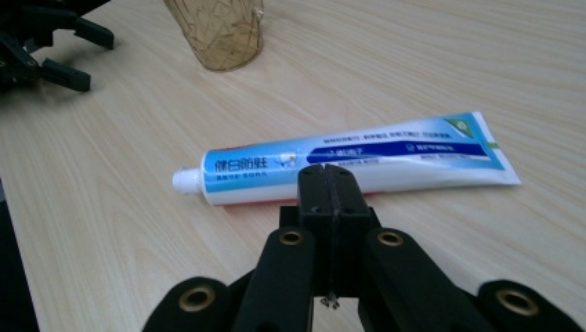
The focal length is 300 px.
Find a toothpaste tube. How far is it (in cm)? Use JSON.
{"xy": [434, 152], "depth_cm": 17.8}
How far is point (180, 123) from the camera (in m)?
0.269
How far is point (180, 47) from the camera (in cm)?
34.8
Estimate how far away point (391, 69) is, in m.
0.255
